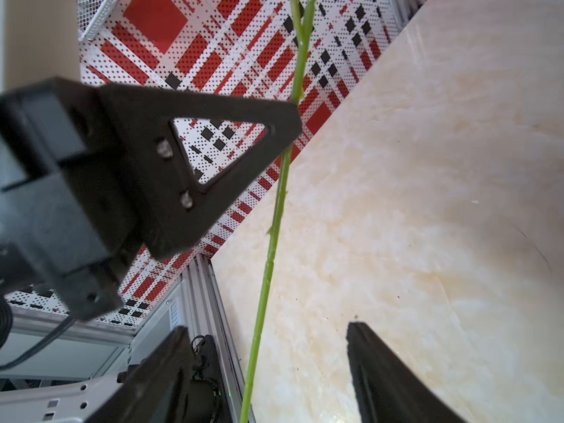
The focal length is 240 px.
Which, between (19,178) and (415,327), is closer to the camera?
(19,178)

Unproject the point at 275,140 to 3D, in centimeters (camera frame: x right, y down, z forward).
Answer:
(-0.4, -3.3, 11.8)

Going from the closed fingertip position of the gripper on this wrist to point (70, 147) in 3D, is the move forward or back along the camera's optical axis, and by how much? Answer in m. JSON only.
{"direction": "back", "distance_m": 0.034}

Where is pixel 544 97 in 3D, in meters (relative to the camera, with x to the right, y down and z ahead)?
(0.306, -0.125, 0.295)

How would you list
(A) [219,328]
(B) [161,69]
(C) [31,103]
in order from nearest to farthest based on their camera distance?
(C) [31,103]
(B) [161,69]
(A) [219,328]

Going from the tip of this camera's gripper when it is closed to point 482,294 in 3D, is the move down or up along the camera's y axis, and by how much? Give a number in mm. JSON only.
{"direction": "down", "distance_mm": 28}

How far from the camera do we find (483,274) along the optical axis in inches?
10.12

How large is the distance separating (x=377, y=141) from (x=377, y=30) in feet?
1.040

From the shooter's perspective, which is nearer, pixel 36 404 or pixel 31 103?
pixel 31 103

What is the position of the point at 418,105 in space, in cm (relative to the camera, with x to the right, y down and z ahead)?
(22.1, -16.0, 39.9)

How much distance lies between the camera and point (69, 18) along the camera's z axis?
0.099 metres

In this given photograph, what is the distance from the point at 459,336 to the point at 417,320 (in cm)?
3.6

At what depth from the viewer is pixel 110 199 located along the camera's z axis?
0.261ft

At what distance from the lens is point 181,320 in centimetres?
52.9

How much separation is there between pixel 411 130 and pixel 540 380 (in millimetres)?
304

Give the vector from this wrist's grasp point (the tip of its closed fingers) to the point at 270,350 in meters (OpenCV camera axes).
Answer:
(-0.013, 0.149, 0.268)

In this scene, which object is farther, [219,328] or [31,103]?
[219,328]

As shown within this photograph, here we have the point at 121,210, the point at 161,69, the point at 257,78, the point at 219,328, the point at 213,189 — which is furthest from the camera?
the point at 257,78

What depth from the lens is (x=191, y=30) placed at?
0.391 m

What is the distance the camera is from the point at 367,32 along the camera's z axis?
1.802 feet

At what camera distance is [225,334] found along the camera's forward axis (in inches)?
17.15

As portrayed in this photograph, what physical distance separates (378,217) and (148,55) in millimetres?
442

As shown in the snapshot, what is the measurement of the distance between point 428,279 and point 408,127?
227 mm

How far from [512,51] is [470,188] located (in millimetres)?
206

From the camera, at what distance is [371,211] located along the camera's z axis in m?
0.367

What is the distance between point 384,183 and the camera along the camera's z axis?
37.4 cm

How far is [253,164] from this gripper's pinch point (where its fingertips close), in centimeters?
7.4
